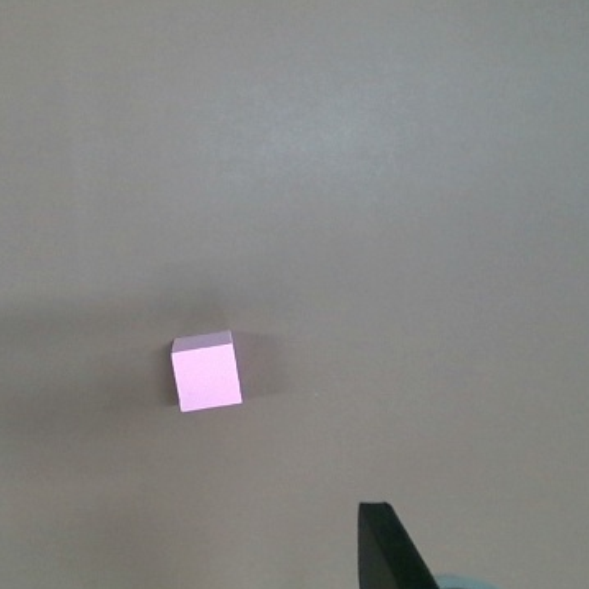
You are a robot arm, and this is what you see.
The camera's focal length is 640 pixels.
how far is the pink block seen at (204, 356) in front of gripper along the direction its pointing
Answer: 440 millimeters
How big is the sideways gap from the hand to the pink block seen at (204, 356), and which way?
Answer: 6 millimeters to the right
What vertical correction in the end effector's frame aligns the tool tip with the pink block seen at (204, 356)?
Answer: 60 millimeters down
